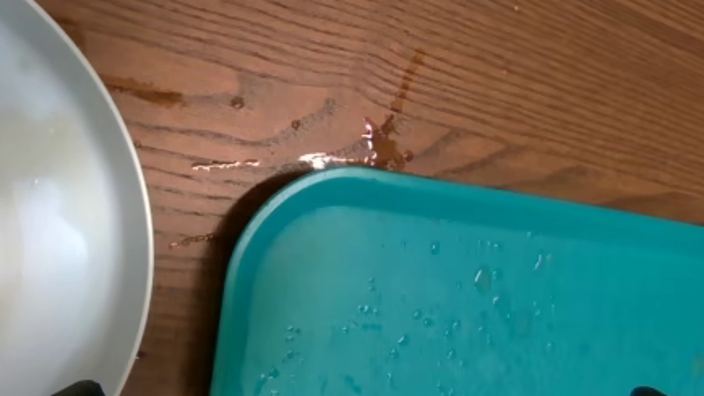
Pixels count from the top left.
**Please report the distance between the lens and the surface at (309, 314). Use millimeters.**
Maybe 212 millimeters.

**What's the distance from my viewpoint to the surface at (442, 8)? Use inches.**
Approximately 9.4 inches.

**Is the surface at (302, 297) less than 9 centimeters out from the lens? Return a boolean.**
false

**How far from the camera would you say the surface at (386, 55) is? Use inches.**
8.9 inches from the camera.

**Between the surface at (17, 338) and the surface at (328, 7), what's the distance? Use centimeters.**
roughly 16.2 centimeters

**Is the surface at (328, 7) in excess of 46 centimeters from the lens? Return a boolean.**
false

